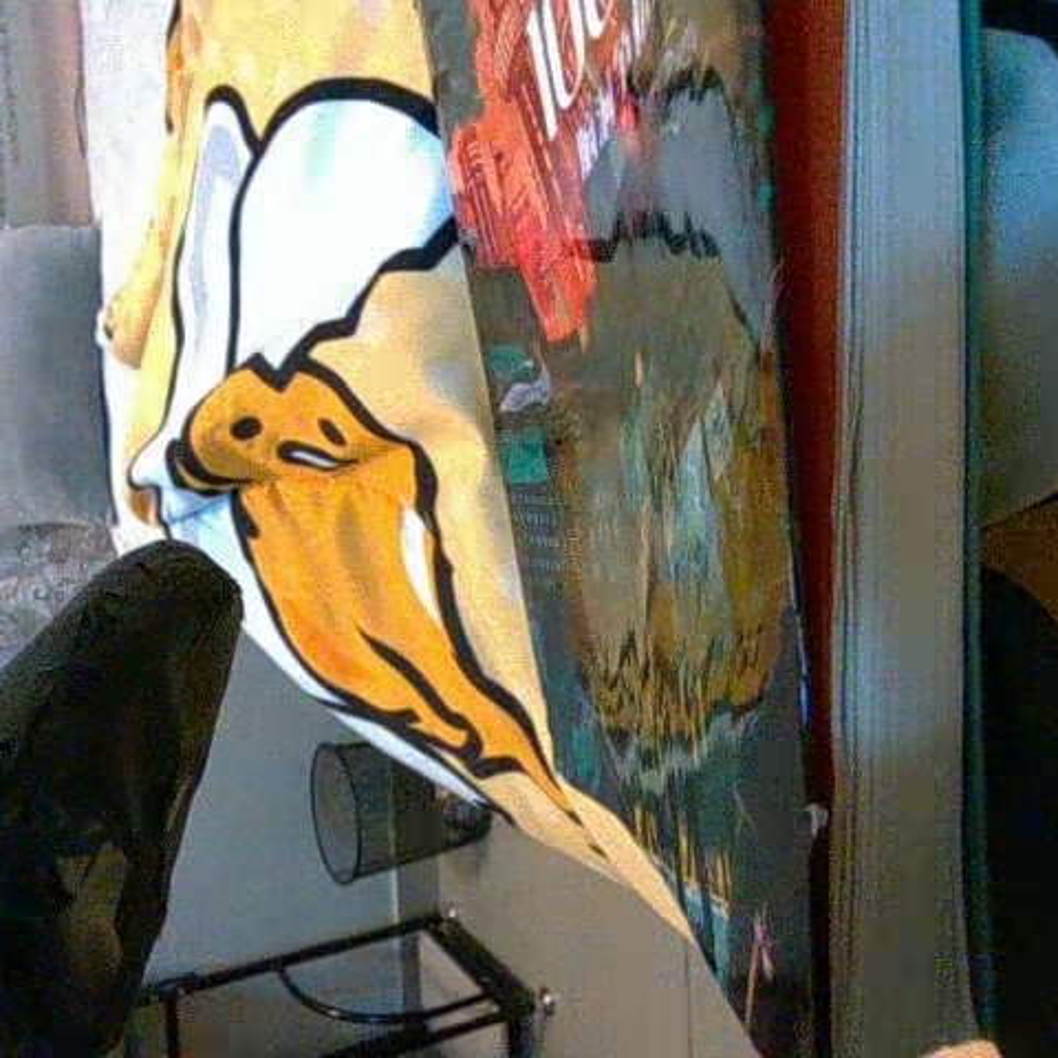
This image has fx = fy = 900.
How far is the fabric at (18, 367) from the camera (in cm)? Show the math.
True size: about 29.2 cm
Opposite edges: (12, 230), (25, 523)
Size in the image = sqrt((25 - 12)^2 + (523 - 230)^2) = 293 px
Depth = focal length * true size / size in the image = 900 * 29.2 / 293 = 89.7 cm
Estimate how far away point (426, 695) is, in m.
0.280
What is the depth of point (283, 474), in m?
0.284
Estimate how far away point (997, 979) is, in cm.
7.4
